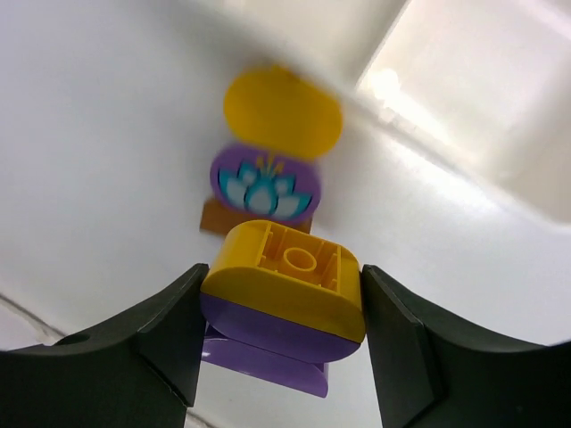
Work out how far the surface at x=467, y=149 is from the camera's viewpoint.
20.3 cm.

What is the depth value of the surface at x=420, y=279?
23.3 cm.

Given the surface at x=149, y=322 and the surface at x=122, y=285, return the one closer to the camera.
The surface at x=149, y=322.

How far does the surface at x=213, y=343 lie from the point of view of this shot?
13.8 cm.

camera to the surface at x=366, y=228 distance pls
22.6 cm.

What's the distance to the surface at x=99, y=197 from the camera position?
24.1 cm.

